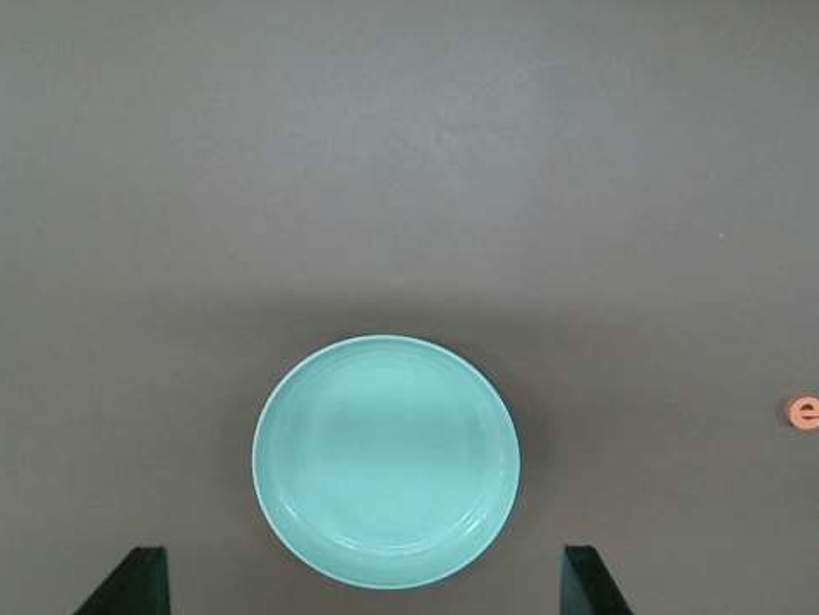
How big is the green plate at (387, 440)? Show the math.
Real size ≈ 19.8 cm
Opposite edges: (253, 462), (519, 462)
Size in the image = 519 − 253 = 266 px
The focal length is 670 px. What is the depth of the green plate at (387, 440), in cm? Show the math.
Depth = focal length × real size / size in the image = 670 × 19.8 / 266 = 49.9 cm
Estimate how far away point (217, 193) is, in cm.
48.8
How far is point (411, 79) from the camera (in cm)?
47.3
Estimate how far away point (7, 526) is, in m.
0.53
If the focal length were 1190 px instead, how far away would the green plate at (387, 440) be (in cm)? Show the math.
Depth = focal length × real size / size in the image = 1190 × 19.8 / 266 = 88.6 cm
